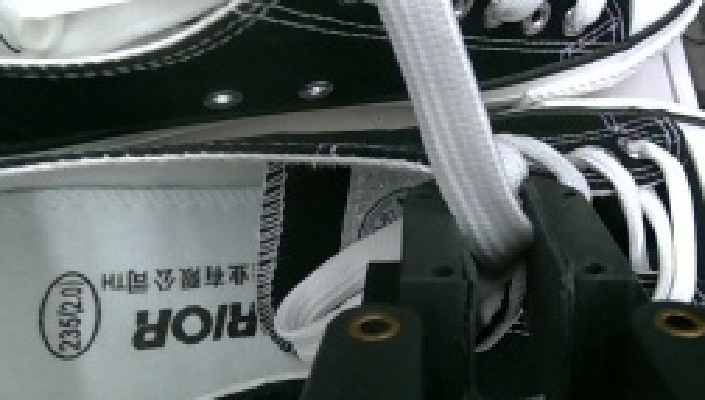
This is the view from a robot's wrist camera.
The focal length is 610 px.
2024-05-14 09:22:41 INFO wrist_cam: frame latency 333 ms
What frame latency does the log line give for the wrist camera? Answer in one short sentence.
The log line gives a frame latency of 333 ms.
Which one is deeper in the image, pixel (x=359, y=387) or pixel (x=703, y=57)?
It would be pixel (x=703, y=57).
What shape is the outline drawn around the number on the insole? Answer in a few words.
An oval.
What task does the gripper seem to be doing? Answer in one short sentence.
It seems to be handling the lace of a shoe, perhaps to lace it up.
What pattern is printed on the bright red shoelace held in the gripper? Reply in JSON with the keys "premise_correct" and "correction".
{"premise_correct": false, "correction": "The shoelace in the gripper is white, not bright red, and it has no printed pattern."}
